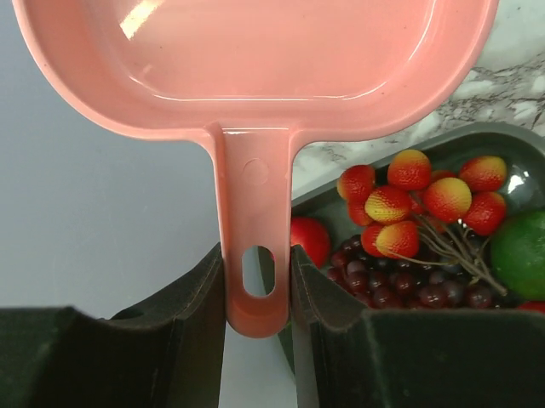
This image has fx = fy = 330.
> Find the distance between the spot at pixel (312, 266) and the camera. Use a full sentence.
In this image, the depth of the spot at pixel (312, 266) is roughly 111 millimeters.
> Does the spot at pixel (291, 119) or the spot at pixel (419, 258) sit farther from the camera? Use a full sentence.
Given the spot at pixel (291, 119) and the spot at pixel (419, 258), the farther one from the lens is the spot at pixel (419, 258).
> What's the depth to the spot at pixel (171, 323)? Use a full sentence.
In camera coordinates, the spot at pixel (171, 323) has a depth of 62 millimeters.
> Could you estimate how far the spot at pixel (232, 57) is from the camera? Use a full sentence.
The distance from the camera to the spot at pixel (232, 57) is 126 millimeters.
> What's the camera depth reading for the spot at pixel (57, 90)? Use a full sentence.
The range from the camera to the spot at pixel (57, 90) is 102 millimeters.
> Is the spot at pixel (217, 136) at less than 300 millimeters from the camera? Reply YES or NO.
YES.
